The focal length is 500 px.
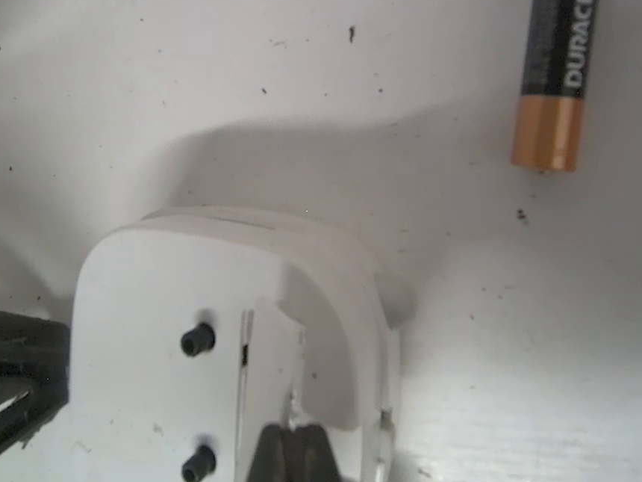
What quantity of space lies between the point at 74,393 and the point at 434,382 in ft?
0.34

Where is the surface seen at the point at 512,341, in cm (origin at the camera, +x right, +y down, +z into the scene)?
(4.9, 2.3, 14.0)

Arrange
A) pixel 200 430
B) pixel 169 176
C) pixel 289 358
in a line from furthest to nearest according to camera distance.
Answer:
pixel 169 176 → pixel 200 430 → pixel 289 358

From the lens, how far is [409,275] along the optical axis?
0.15m

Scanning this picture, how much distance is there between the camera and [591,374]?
0.14 m

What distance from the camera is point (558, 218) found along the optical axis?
0.13 m

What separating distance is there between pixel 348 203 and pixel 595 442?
82 mm

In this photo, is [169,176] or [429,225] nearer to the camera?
[429,225]

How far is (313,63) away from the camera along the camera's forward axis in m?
0.15

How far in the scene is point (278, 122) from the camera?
0.500 ft

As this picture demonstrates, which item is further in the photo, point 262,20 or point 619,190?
point 262,20

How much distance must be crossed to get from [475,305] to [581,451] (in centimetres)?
4.0

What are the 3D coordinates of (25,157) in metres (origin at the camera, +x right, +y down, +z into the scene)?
(-0.121, -0.032, 0.193)

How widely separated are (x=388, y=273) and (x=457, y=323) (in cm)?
2.2

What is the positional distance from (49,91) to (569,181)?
0.18 m

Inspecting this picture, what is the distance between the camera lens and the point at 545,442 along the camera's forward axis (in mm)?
142

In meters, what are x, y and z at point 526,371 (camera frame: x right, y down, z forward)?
(0.052, 0.030, 0.140)

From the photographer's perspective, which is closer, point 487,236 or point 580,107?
point 580,107

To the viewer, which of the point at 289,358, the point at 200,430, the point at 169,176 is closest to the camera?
the point at 289,358

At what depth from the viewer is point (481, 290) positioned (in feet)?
0.46

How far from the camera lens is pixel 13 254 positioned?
0.668ft

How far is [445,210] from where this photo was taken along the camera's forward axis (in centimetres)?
14.0

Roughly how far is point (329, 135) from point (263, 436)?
0.270 feet
